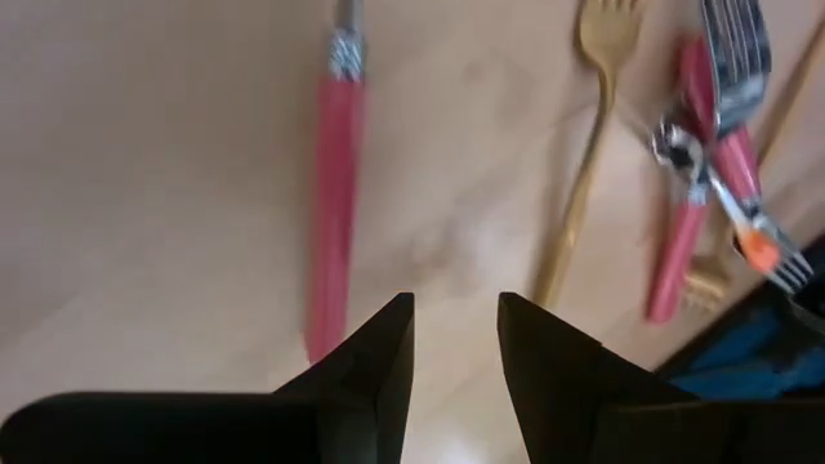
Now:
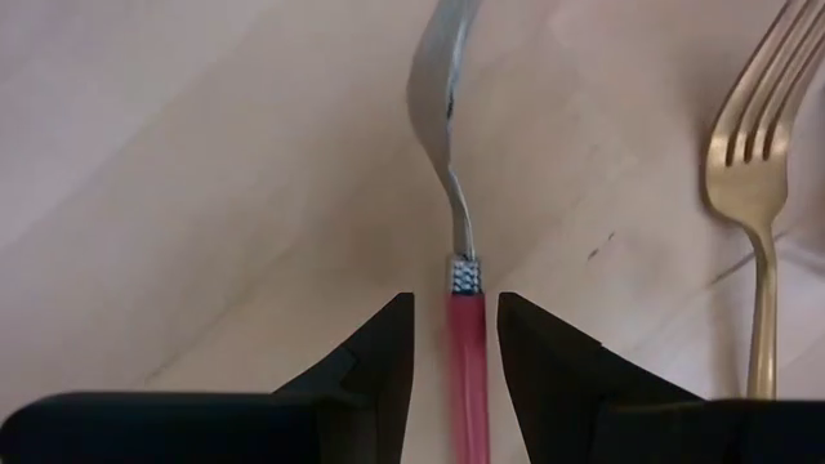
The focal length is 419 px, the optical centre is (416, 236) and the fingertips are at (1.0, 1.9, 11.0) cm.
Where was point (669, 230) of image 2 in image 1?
[541, 60]
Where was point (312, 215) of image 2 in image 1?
out of view
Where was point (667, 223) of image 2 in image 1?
[540, 53]
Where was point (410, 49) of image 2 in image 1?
out of view
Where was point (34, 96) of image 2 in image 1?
out of view
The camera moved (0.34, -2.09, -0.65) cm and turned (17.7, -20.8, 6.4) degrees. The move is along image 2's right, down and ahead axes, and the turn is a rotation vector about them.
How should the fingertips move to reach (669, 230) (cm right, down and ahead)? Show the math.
In image 1: (541, 60)
Lens distortion: small
Without the rotation = (541, 60) rotated by (-17.7, 20.8, -6.4) degrees = (698, 159)
Disparity in y = 159 - 230 = -71 px
Pixels from centre = 159 - 236 = -77 px
Depth = (focal length * move down - pixels from centre * move ahead) / disparity = (419 * (-2.09) - (-77) * (-0.65)) / (-71) = (-875.71 - 50.05) / (-71) = -925.76 / (-71) = 13.0 cm
Right of the camera = (x - centre x) * depth / focal length = (669 - 416) * 13.0 / 419 = 7.8 cm
Down from the camera = (y - centre y) * depth / focal length = (230 - 236) * 13.0 / 419 = -0.2 cm
Offset = (right, down, depth) - fingertips = (7.8, -0.2, 13.0) - (1.0, 1.9, 11.0) = (6.8, -2.1, 2.0) cm
Between the fingers? no
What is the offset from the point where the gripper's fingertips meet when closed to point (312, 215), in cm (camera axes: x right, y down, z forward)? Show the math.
In image 1: out of view, so can't triangulate
Depth by eye: about 11.2 cm
Right of the camera = (x - centre x) * depth / focal length = (312 - 416) * 11.2 / 419 = -2.8 cm
Down from the camera = (y - centre y) * depth / focal length = (215 - 236) * 11.2 / 419 = -0.6 cm
Offset = (right, down, depth) - fingertips = (-2.8, -0.6, 11.2) - (1.0, 1.9, 11.0) = (-3.8, -2.5, 0.2) cm
Between the fingers? no
